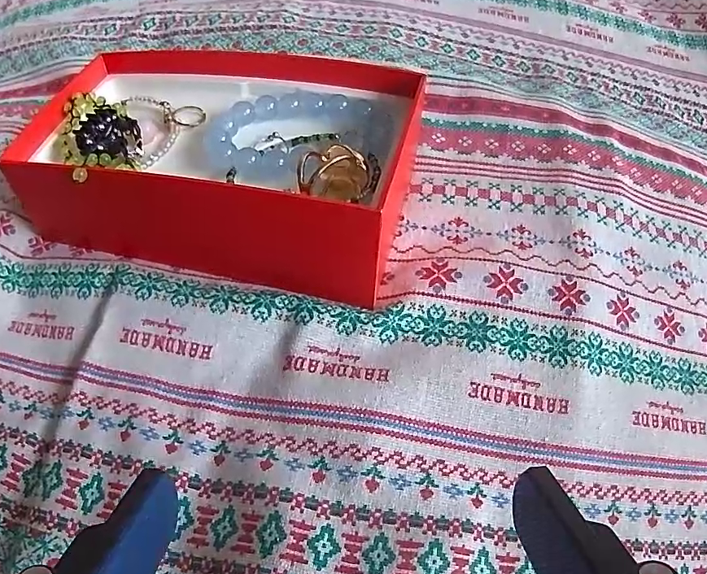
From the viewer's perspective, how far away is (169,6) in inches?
13.63

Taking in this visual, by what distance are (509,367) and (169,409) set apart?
0.14 m

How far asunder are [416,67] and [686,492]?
27.4 centimetres

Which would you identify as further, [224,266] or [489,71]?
[489,71]

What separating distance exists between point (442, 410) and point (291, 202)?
93 mm

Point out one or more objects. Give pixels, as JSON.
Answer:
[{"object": "pale blue bead bracelet", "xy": [282, 127]}, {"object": "key ring", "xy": [188, 114]}]

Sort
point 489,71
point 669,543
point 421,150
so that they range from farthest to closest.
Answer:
point 489,71
point 421,150
point 669,543

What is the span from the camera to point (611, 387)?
0.18m

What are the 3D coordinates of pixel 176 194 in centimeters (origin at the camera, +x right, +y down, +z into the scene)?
(-6.6, -3.6, 17.9)

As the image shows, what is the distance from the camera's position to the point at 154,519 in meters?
0.10

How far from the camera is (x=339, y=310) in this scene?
0.20 meters

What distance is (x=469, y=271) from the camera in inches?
8.30

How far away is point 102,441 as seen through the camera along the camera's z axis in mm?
171

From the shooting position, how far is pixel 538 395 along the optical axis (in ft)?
0.60

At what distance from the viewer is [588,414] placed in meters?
0.18

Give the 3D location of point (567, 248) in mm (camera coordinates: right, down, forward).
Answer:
(101, -20, 221)

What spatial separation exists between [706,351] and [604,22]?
11.62 inches
